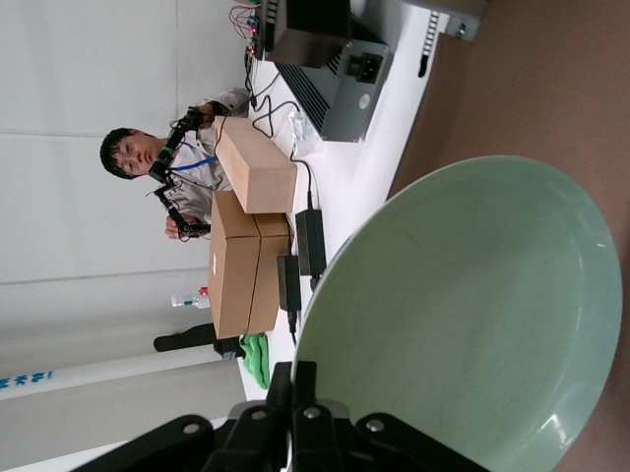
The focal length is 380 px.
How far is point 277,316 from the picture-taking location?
871 millimetres

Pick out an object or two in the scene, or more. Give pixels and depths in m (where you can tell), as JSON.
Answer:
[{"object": "person", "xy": [148, 158]}, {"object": "green plate", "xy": [472, 315], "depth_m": 0.182}]

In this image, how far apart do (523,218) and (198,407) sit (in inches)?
102.23

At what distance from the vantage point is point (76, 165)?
70.53 inches

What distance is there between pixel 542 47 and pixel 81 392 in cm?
270.3

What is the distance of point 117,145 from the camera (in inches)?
62.12

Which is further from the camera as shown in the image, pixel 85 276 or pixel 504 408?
pixel 85 276

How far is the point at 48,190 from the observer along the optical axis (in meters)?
1.809

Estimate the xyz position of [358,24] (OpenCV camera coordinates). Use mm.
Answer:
(48, -254, 445)

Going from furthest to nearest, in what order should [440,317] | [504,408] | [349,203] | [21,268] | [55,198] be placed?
[21,268] → [55,198] → [349,203] → [504,408] → [440,317]

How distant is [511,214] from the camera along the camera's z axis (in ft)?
0.558

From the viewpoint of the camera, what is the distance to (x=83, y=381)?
7.393 ft

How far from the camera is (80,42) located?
1521mm

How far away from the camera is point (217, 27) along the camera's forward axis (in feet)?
5.437

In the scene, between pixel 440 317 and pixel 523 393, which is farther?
pixel 523 393

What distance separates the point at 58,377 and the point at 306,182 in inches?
92.26

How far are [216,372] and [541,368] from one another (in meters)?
2.655

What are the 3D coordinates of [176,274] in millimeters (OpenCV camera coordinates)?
(-881, 215, 2372)
